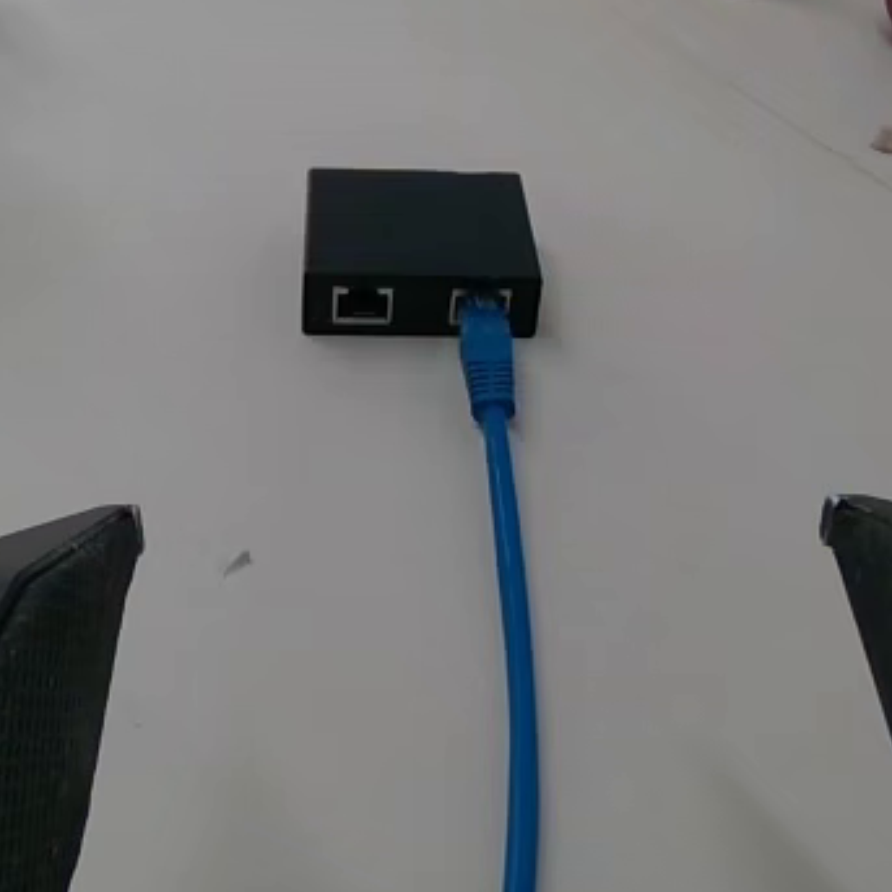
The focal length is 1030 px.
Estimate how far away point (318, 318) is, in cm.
23.8
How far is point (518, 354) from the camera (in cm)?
24.0
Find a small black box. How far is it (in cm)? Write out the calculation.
Position in the image: (404, 240)
Edges: (308, 251), (537, 254)
Span in pixels = √((537 - 308)² + (254 - 251)²) = 229 px
Actual span ≈ 5.3 cm
Distance = focal length × actual span / span in pixels = 1030 × 5.3 / 229 = 23.8 cm
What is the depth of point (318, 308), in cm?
23.6
